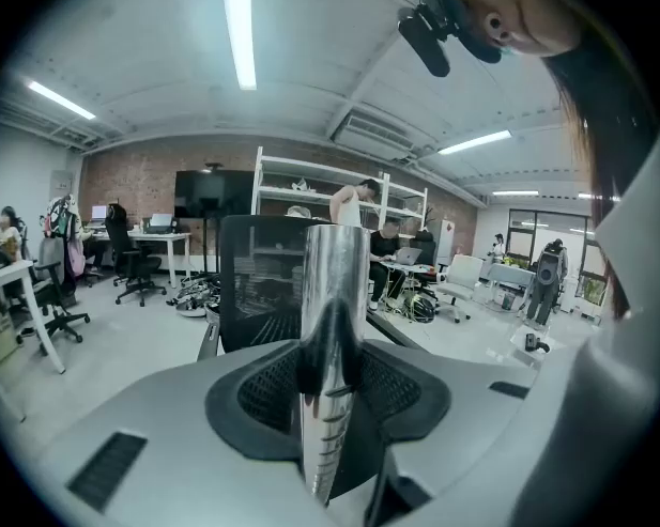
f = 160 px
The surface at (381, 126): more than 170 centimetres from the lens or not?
Yes.
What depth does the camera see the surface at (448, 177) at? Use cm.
398.2 centimetres.
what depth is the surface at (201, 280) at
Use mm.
1948 millimetres.
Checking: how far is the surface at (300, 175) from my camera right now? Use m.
2.721 metres.
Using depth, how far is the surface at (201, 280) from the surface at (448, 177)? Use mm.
6471 millimetres.
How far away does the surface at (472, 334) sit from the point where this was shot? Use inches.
64.6 inches.
